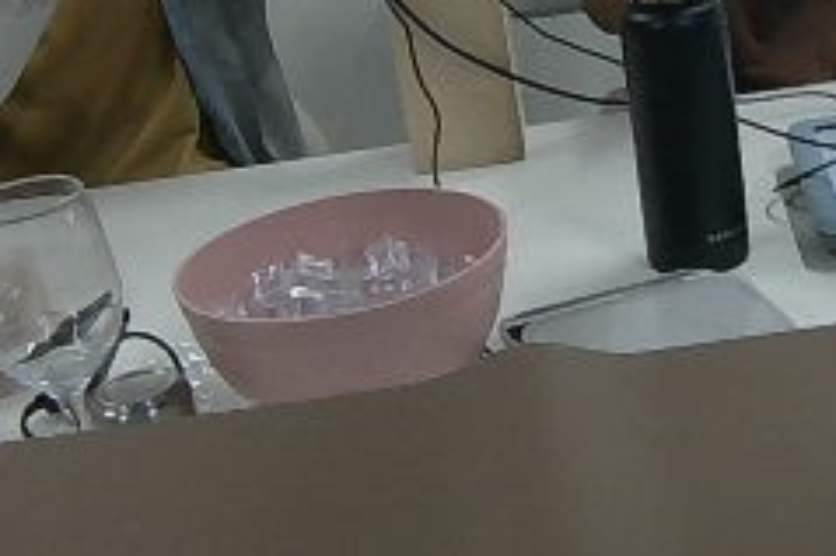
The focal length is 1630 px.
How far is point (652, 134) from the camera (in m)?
1.059
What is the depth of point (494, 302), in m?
0.935
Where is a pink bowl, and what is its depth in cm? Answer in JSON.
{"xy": [414, 337], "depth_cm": 88.0}
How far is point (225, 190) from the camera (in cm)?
138.3
